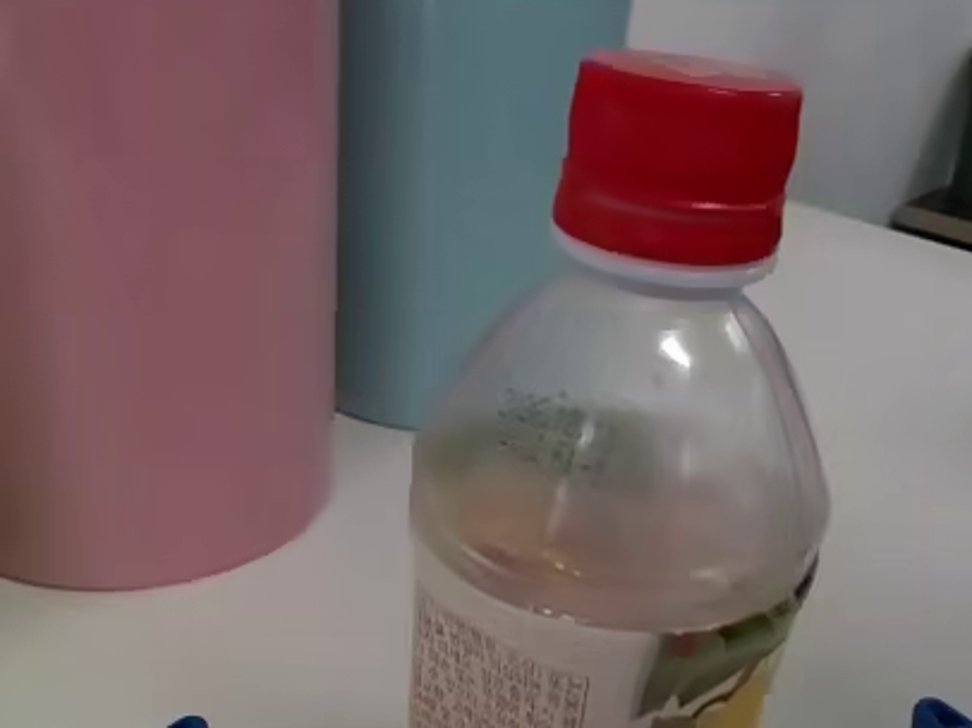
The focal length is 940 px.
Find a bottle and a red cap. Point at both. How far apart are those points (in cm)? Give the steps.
Bottle: pixel (616, 537), depth ≈ 12.7 cm
Red cap: pixel (652, 159), depth ≈ 11.5 cm
Difference in the image plane ≈ 4.7 cm
Depth difference = 12.7 − 11.5 = 1.2 cm
Straight-line distance = √(difference in the image plane² + depth difference²) = √(4.7² + 1.2²) = 4.9 cm
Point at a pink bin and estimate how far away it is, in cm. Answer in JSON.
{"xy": [168, 99], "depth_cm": 25.7}
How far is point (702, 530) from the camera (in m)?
0.13
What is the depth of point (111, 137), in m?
0.26
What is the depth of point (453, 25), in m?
0.36
